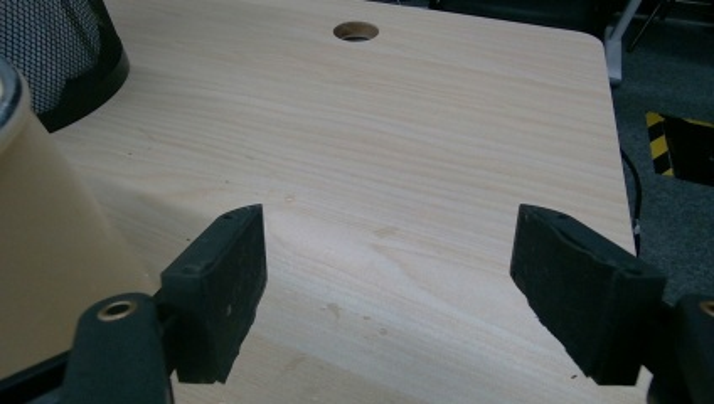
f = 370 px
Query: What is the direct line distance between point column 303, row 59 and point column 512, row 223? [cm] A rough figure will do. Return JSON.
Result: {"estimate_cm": 25}
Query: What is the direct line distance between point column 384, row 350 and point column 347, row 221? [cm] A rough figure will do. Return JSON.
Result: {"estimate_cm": 8}
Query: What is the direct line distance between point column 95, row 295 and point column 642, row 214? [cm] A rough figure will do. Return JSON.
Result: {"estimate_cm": 126}
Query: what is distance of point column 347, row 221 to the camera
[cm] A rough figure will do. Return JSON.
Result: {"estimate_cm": 22}
